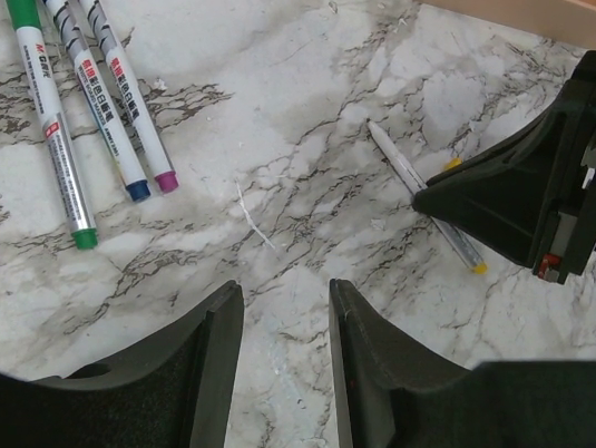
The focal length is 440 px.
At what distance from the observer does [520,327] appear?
312 millimetres

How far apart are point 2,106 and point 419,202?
0.746 ft

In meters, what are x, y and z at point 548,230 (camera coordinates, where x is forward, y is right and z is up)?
(0.208, 0.122, -0.003)

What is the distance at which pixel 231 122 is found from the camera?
0.240 metres

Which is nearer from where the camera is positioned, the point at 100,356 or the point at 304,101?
the point at 100,356

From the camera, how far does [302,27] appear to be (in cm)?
27.3

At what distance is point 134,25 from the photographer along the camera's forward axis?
226 millimetres

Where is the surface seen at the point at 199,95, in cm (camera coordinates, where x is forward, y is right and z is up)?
(23.5, -5.2, 6.8)

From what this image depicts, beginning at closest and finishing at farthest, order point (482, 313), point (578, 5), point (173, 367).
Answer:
point (173, 367)
point (482, 313)
point (578, 5)

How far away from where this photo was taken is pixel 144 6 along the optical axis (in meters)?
0.230

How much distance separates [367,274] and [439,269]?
0.058 meters

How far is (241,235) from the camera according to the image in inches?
9.11

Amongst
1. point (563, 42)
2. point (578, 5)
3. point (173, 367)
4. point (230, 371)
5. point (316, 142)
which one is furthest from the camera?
point (563, 42)

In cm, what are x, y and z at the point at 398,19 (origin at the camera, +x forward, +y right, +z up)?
(31.1, 7.1, 14.5)

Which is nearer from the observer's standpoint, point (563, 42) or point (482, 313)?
point (482, 313)

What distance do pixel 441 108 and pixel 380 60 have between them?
0.058m

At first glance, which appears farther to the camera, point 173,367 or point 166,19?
point 166,19

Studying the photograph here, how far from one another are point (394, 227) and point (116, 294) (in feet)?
0.547

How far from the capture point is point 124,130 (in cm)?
20.6

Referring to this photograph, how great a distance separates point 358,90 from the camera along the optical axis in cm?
28.3

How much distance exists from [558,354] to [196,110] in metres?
0.313

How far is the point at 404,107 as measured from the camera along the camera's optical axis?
0.299 m

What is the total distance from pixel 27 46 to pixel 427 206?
0.744ft
